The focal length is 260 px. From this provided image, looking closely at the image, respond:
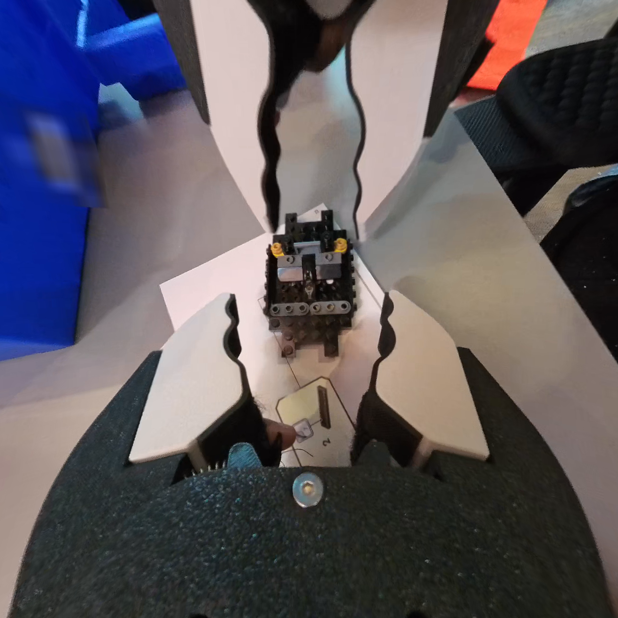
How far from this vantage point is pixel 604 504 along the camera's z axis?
0.12m

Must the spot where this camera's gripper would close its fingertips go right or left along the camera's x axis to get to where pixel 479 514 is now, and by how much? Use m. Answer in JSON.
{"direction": "right", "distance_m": 0.031}

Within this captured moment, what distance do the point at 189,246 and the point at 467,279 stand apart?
7.45 inches

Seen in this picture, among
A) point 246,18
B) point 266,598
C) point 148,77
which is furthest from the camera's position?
point 148,77

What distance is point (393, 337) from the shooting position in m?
0.09

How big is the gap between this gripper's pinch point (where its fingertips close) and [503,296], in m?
0.12

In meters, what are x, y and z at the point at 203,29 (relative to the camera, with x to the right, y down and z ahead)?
(-0.034, -0.090, 0.083)

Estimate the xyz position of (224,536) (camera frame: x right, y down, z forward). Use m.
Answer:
(-0.014, 0.039, 0.044)

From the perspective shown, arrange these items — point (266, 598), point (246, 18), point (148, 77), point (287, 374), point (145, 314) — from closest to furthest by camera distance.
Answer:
1. point (266, 598)
2. point (246, 18)
3. point (287, 374)
4. point (145, 314)
5. point (148, 77)

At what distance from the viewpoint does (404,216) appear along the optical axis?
178 mm

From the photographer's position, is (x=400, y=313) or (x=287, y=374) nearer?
(x=400, y=313)

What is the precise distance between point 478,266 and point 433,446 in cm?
13.9

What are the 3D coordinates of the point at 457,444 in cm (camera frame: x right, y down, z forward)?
(3.5, 3.2, 6.0)

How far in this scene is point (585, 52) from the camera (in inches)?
9.19

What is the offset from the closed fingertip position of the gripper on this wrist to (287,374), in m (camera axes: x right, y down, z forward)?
(-0.012, 0.047, 0.009)

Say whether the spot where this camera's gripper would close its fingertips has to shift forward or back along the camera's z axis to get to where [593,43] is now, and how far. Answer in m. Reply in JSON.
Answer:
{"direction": "forward", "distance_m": 0.093}

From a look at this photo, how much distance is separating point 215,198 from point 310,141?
89 millimetres

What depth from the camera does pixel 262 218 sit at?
132mm

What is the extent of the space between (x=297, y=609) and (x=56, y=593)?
39mm

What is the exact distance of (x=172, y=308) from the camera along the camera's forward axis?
17.6 cm

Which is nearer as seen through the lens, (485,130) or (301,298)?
(301,298)

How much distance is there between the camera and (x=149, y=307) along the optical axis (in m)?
0.18

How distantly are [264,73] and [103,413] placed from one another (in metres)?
0.12

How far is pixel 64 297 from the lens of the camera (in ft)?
0.57

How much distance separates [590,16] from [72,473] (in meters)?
2.20

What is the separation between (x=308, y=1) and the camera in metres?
0.09
